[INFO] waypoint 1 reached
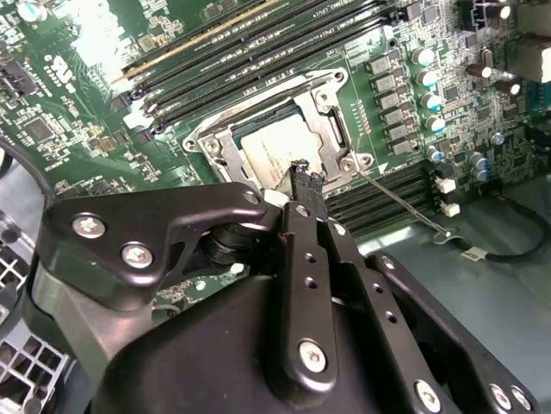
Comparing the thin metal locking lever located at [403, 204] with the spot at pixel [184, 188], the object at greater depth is the thin metal locking lever located at [403, 204].
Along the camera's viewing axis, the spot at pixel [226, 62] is 0.179 meters out.
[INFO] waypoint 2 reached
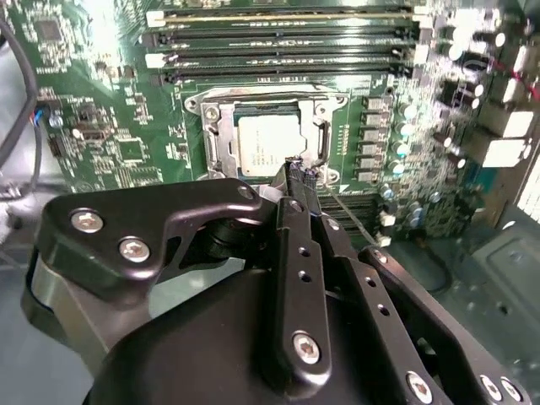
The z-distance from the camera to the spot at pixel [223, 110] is 0.206 meters.
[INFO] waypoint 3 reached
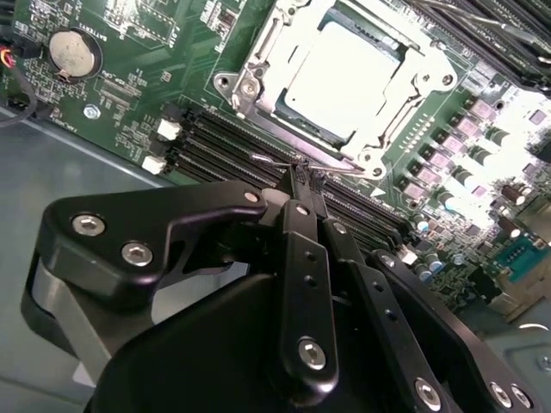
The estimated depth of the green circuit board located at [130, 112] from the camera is 0.173 meters.
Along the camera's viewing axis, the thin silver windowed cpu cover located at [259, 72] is 0.160 meters out.
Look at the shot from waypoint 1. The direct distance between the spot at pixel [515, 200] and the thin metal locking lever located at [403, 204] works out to 0.072 meters.
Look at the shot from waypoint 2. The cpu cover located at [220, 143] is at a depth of 0.217 meters.
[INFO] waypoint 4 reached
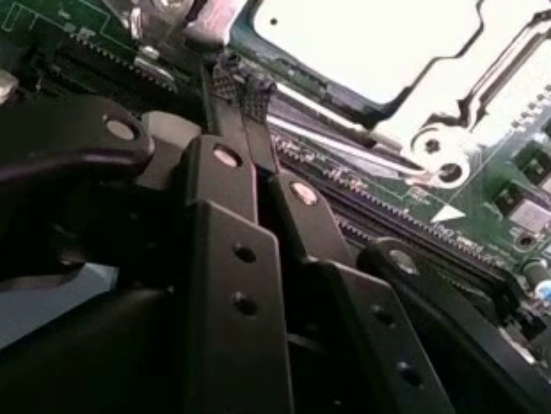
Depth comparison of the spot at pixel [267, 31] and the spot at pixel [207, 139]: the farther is the spot at pixel [267, 31].
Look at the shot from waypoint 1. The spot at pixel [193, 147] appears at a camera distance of 0.205 meters.
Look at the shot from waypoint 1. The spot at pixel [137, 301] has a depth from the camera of 0.069 meters.
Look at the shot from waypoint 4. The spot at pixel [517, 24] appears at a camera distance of 0.156 meters.
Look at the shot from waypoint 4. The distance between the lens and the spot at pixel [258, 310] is 0.088 meters.
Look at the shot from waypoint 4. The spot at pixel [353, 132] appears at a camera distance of 0.167 meters.
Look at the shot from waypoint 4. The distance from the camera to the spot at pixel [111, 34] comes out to 0.150 meters.
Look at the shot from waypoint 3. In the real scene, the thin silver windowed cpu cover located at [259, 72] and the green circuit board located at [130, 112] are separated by 0.070 meters, point to point.
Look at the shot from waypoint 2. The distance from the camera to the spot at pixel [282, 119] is 0.211 meters.
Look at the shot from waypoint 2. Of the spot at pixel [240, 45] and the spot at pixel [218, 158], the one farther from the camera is the spot at pixel [218, 158].
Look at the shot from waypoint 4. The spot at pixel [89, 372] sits 0.078 meters from the camera.
